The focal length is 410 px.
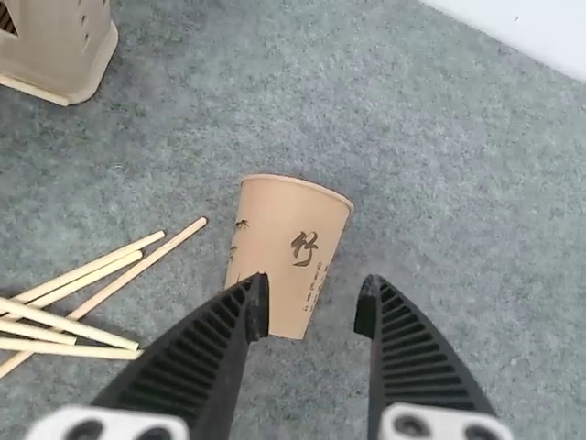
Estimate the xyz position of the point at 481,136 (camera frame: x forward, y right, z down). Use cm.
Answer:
(39.3, 17.0, -8.0)

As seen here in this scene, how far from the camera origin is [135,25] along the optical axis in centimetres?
29.8

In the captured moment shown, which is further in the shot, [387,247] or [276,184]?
[387,247]

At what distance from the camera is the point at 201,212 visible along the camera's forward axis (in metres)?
0.284

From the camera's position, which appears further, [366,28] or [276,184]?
[366,28]

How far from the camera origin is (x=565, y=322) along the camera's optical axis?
378 millimetres

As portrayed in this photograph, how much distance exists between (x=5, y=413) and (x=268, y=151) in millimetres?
226

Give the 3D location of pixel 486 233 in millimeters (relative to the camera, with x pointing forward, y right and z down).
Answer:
(369, 165, 12)

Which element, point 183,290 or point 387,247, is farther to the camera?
point 387,247

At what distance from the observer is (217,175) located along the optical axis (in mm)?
294

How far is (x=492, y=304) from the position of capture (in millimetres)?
353

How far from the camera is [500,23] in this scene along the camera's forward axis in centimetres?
41.8

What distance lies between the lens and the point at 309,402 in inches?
11.05

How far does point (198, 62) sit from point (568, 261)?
14.84 inches

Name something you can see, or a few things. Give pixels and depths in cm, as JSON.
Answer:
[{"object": "loose cup", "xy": [288, 252], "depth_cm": 23.7}]

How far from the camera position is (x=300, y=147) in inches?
12.70

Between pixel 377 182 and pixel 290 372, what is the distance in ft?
0.535

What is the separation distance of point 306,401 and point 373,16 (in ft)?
1.082
